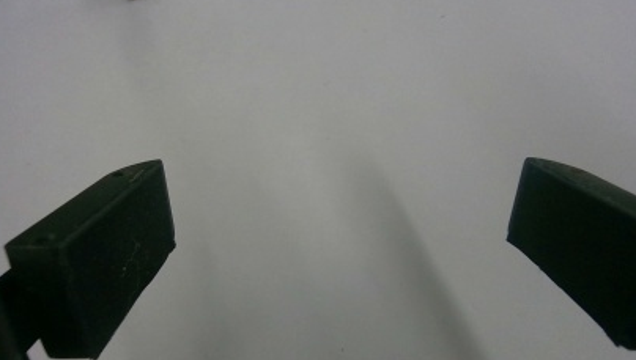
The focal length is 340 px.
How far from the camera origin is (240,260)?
6.66 inches

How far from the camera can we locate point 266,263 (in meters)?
0.167

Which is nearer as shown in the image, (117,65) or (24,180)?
(24,180)

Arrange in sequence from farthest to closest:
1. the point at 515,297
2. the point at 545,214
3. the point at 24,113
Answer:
the point at 24,113 → the point at 515,297 → the point at 545,214

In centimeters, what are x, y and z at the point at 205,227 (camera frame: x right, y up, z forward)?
(-5.8, -2.4, 17.7)

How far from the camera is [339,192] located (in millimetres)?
174

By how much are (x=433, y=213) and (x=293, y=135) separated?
0.272ft

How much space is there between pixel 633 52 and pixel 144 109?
10.72 inches

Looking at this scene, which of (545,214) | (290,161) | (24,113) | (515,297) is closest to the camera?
(545,214)

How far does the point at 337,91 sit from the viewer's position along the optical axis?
19.3cm

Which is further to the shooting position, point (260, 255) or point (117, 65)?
point (117, 65)

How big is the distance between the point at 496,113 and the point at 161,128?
186mm

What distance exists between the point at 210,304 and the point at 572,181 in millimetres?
152

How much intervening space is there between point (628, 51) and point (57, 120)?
12.92 inches

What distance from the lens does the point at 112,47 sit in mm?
224

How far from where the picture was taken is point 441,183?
0.169m

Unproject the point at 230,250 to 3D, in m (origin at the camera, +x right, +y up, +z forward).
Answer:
(-0.044, -0.035, 0.171)

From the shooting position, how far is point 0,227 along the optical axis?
19.1 cm

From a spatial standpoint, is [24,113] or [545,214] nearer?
[545,214]

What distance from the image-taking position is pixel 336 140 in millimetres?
183

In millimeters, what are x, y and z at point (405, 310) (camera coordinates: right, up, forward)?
(39, -58, 153)

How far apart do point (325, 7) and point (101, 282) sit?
203 millimetres

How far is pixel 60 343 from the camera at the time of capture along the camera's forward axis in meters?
0.058
